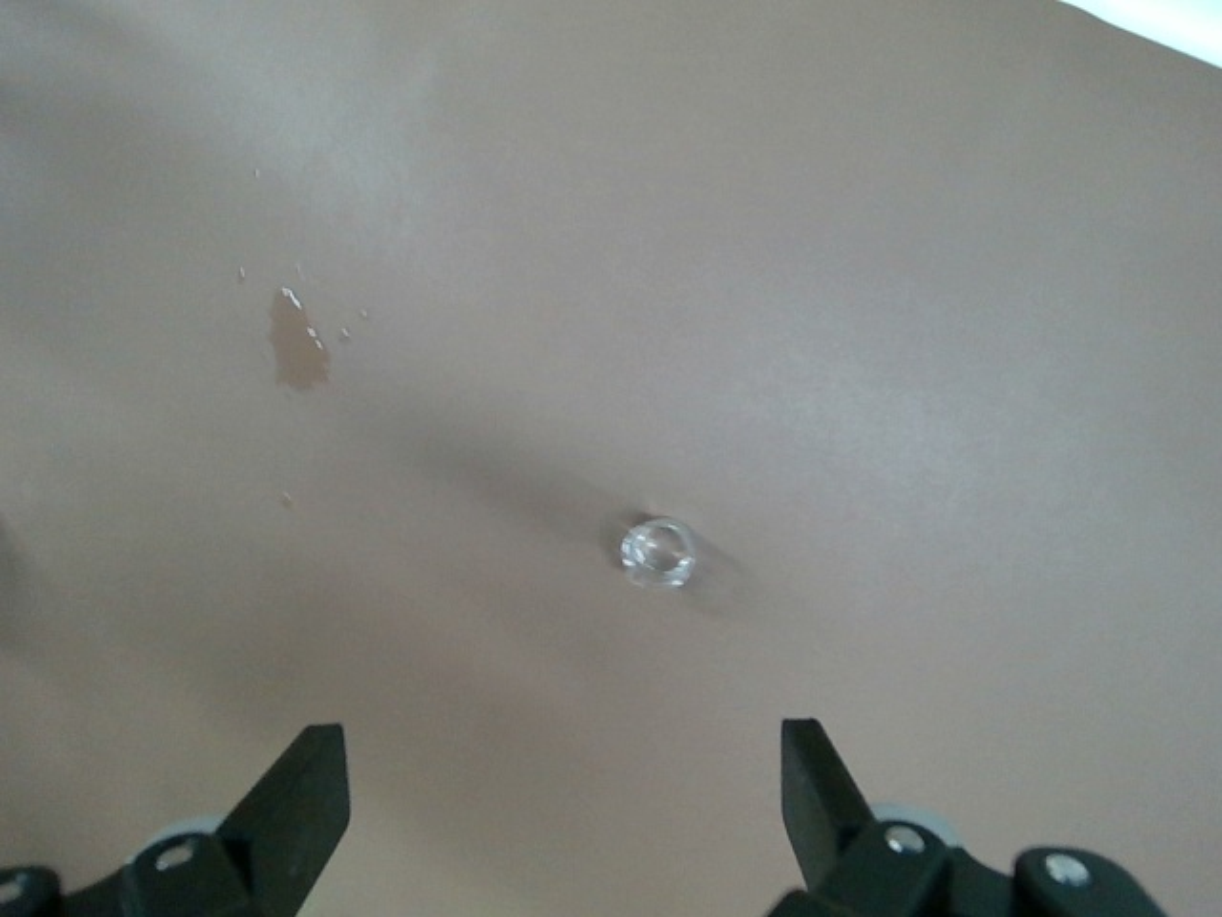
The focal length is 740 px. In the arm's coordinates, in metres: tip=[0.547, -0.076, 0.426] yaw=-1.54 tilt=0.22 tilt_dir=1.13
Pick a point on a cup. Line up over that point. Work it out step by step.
Cup: at (659, 551)
Where the gripper would land: (701, 526)
Offset right in the picture ≈ -0.034 m
Offset up in the picture ≈ -0.020 m
Picture right, in the arm's axes = (cos(yaw), sin(yaw)) = (cos(-1.54), sin(-1.54)) = (0.031, -1.000)
Picture up, in the arm's axes = (-sin(yaw), cos(yaw)) = (1.000, 0.031)
Move = offset right × picture right + offset up × picture up = -0.034 × (0.031, -1.000) + (-0.020) × (1.000, 0.031) = (-0.021, 0.033) m
Goal = tip + move = (0.547, -0.076) + (-0.021, 0.033) = (0.526, -0.043) m
Length of the move = √((-0.021)² + 0.033²) = 0.039 m
Lined up to begin with (within 0.02 m)? 0.039 ≥ 0.02, so no
